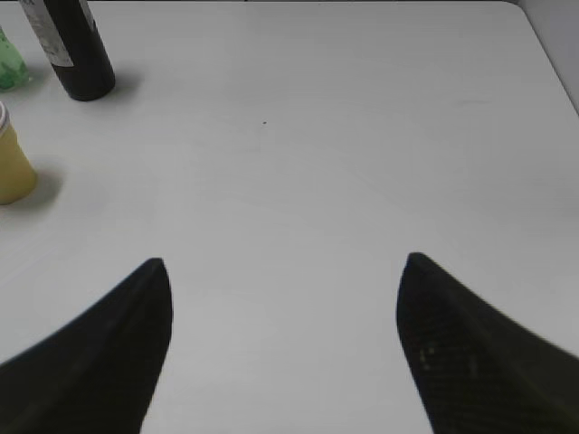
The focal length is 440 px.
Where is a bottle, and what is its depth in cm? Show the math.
Position in the image: (63, 24)
Edge pixels: (47, 55), (97, 30)
Span in pixels = sqrt((97 - 47)**2 + (55 - 30)**2) = 56 px
Real span ~ 5.8 cm
Distance = focal length * real span / span in pixels = 440 * 5.8 / 56 = 45.6 cm
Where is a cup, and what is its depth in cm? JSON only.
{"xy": [16, 172], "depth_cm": 41.0}
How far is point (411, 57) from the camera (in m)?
0.551
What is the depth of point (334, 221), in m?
0.403
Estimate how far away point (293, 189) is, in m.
0.427
